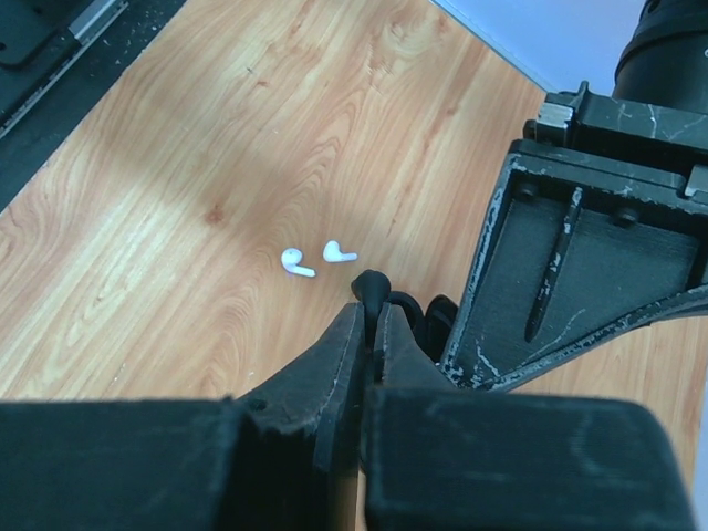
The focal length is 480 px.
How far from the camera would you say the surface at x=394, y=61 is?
0.485 meters.
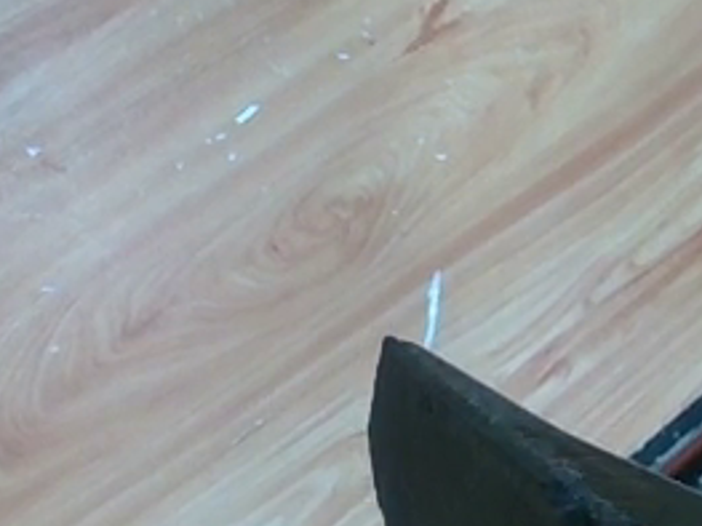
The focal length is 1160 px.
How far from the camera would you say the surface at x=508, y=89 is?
0.415 meters.
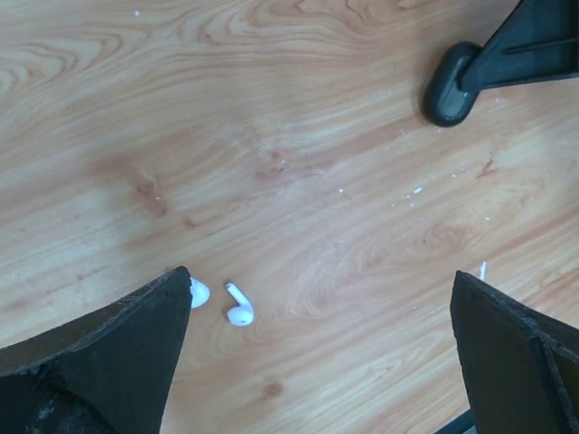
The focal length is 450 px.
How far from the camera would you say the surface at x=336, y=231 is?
0.350 meters.
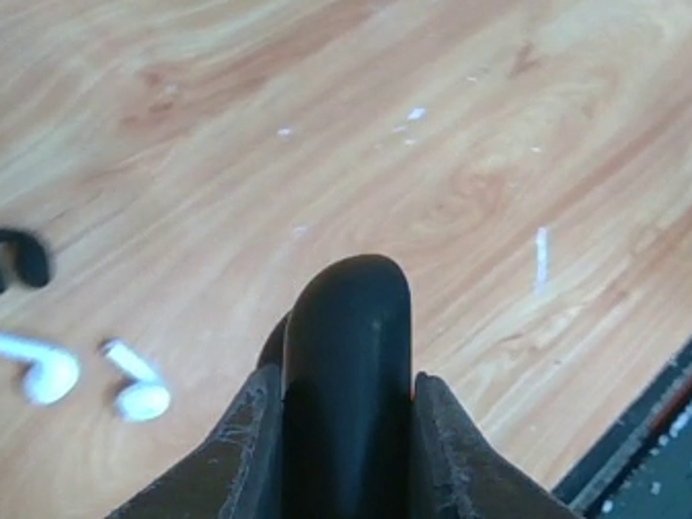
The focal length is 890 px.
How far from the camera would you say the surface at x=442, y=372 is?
0.420 meters.
